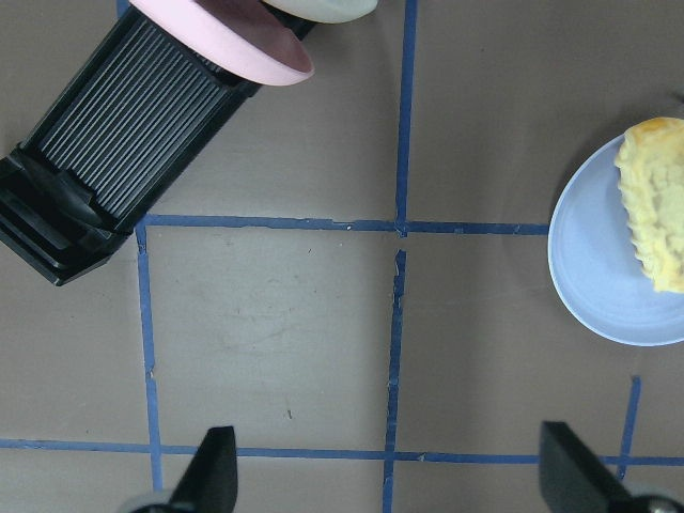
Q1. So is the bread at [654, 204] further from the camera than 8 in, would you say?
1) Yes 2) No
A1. 1)

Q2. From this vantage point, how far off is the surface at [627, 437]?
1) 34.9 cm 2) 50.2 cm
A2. 2)

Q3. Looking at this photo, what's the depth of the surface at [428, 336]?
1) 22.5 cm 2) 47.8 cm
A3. 2)

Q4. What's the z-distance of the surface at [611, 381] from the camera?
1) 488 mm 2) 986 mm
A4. 1)

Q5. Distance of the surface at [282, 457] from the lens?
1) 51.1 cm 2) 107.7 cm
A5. 1)

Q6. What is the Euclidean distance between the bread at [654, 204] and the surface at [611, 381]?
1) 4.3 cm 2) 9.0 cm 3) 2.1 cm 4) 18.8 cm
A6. 4)

